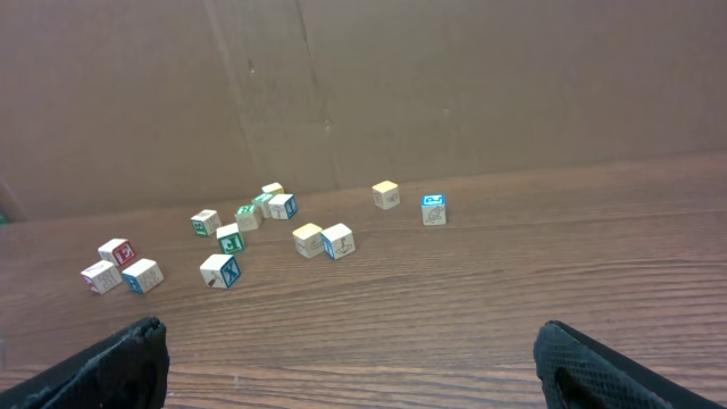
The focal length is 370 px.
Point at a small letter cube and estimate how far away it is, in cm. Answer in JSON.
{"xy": [307, 236], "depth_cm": 46.4}
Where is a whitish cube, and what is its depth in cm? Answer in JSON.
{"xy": [102, 276], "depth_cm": 47.7}
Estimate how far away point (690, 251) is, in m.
0.358
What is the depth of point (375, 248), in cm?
46.5
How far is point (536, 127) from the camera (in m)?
0.563
